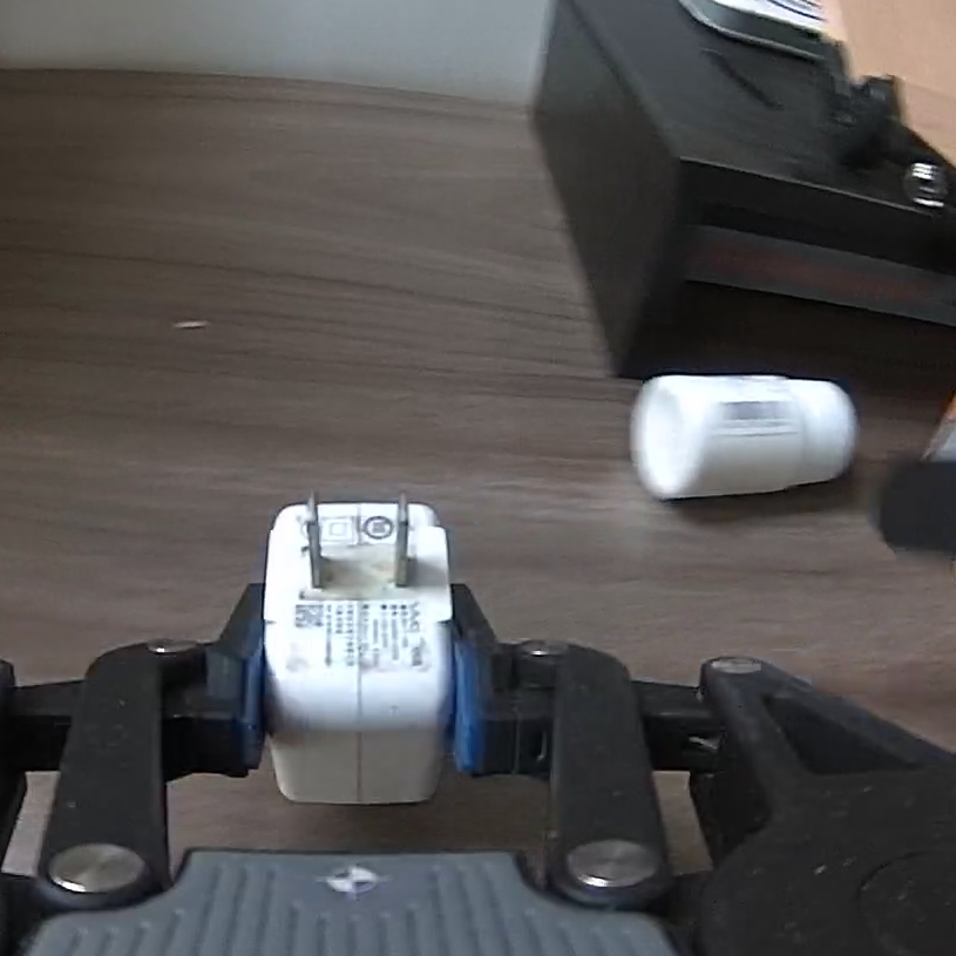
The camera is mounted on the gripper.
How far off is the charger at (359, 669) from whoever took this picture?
112 millimeters
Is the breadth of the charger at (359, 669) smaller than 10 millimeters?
no
